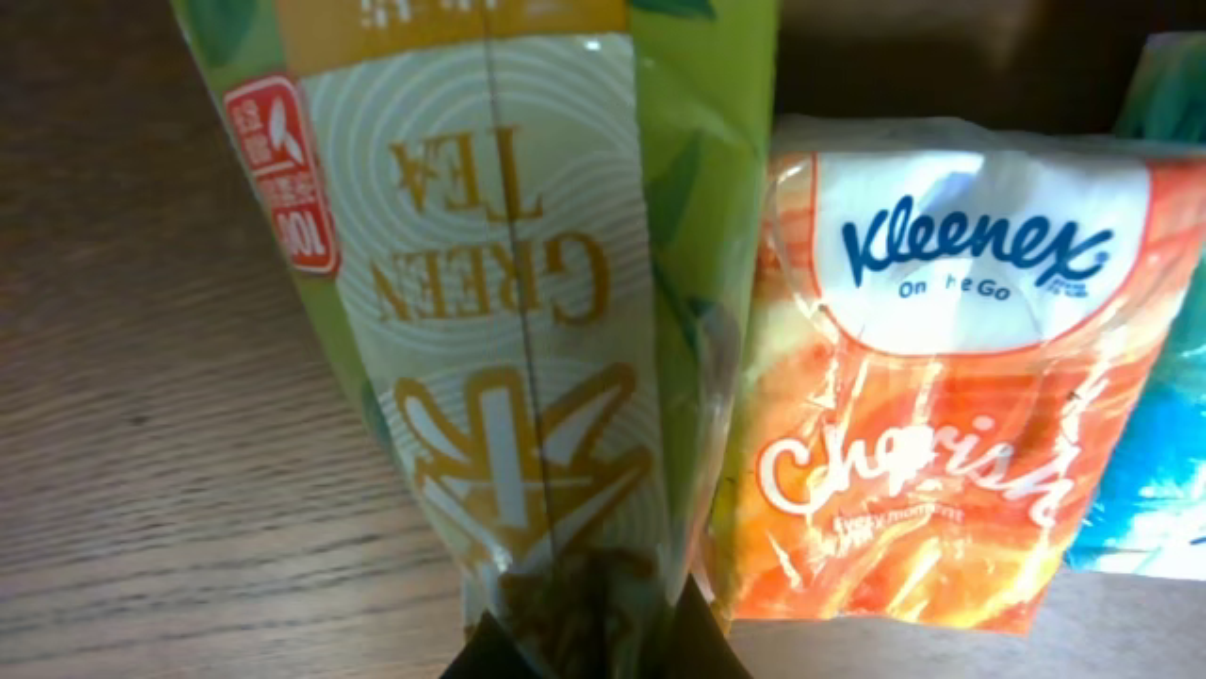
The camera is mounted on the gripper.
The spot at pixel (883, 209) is 2.6 centimetres above the table.
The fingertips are 2.9 centimetres off the table.
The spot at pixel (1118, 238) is 2.7 centimetres above the table.
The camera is 10.2 centimetres above the table.
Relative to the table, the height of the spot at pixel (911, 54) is 0.0 centimetres.
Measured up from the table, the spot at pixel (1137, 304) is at 2.7 centimetres.
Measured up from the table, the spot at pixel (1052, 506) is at 2.6 centimetres.
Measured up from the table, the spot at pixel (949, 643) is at 0.0 centimetres.
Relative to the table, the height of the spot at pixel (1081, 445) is 2.6 centimetres.
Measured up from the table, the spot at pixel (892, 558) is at 2.5 centimetres.
